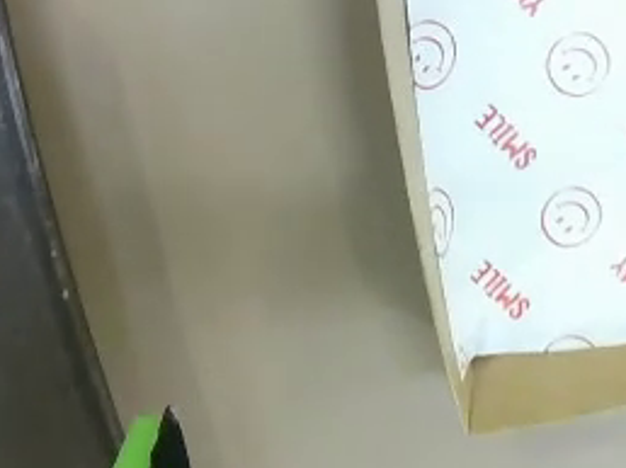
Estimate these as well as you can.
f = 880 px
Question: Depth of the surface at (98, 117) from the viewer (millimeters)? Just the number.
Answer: 234

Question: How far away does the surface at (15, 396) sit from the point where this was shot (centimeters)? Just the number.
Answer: 25.9

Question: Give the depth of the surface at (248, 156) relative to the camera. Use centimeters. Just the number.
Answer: 23.7

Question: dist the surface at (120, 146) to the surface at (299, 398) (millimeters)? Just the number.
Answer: 90

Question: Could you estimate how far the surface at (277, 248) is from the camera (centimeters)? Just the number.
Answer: 24.5

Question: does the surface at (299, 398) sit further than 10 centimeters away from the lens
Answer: yes

